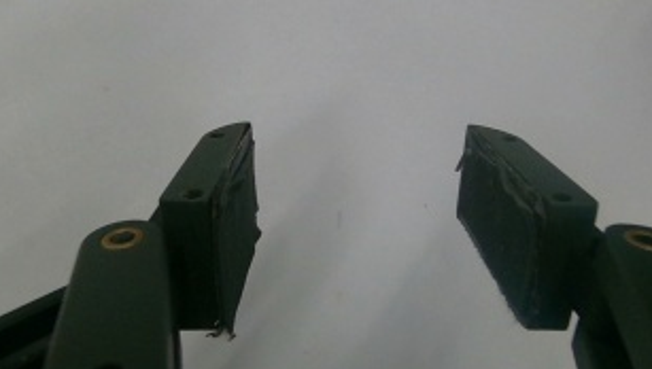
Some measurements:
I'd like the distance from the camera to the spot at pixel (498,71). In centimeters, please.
About 18.2 cm
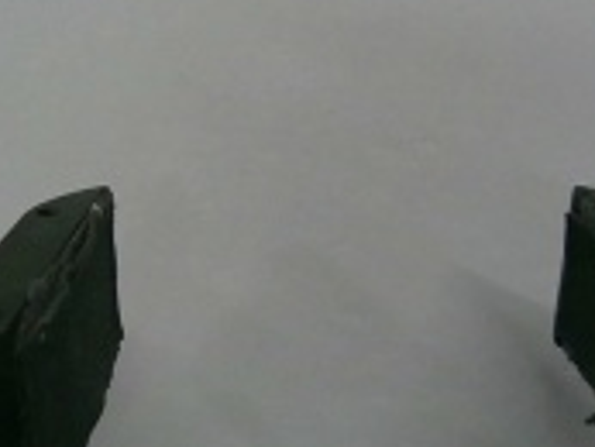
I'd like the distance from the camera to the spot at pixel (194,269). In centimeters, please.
About 12.9 cm
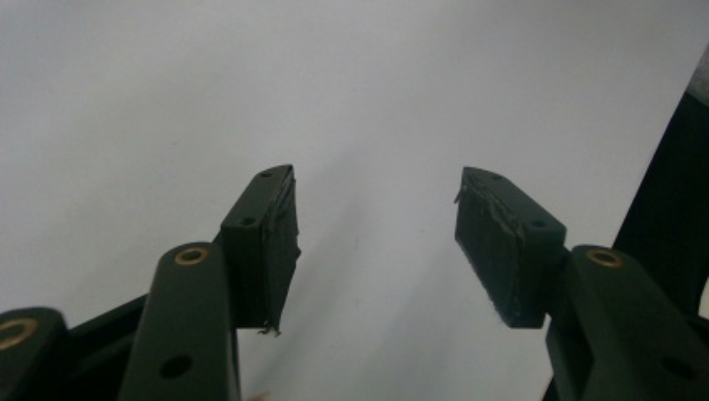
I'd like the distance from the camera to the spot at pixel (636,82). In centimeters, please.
About 21.7 cm
